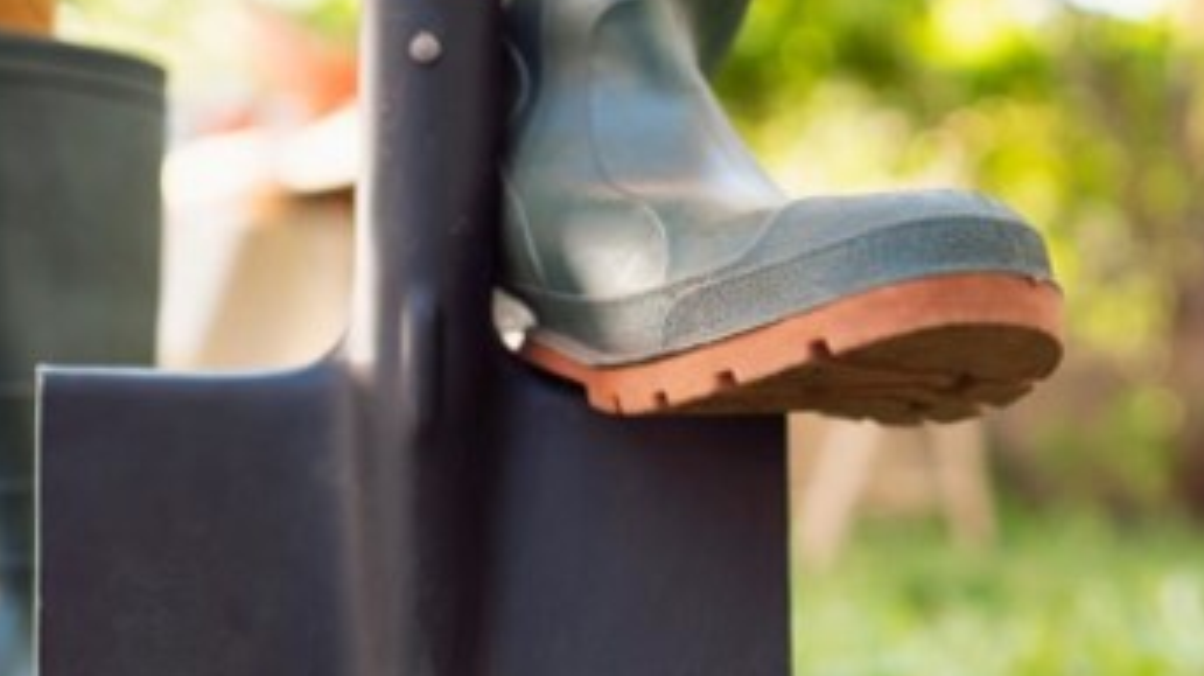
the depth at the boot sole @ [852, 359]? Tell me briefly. That's 84.9 cm.
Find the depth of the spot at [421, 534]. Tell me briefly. About 91.3 cm.
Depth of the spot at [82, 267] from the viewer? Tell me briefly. Roughly 106.5 cm from the viewpoint.
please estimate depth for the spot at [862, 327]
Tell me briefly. The spot at [862, 327] sits about 83.7 cm away.
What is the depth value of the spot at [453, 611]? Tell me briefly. Roughly 91.6 cm from the viewpoint.
